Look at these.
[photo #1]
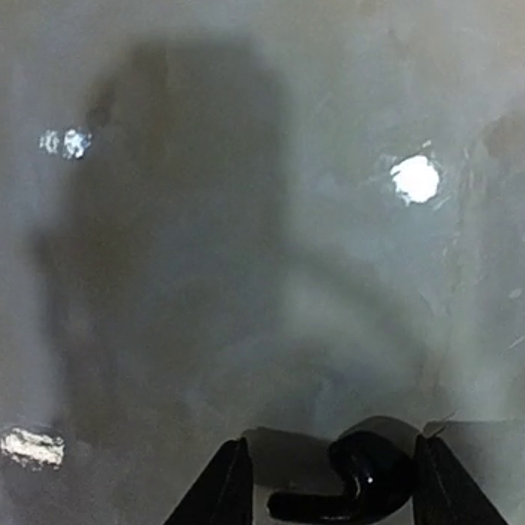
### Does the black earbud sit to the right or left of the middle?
Right.

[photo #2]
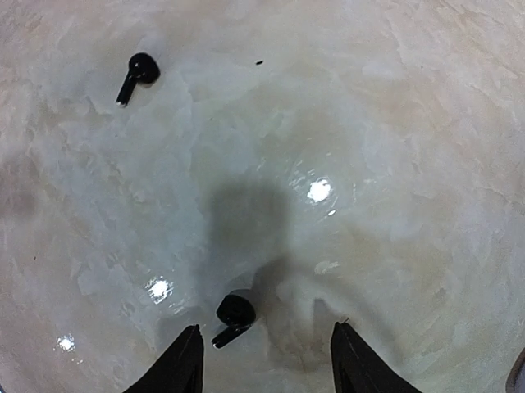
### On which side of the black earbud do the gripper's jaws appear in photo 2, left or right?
Right.

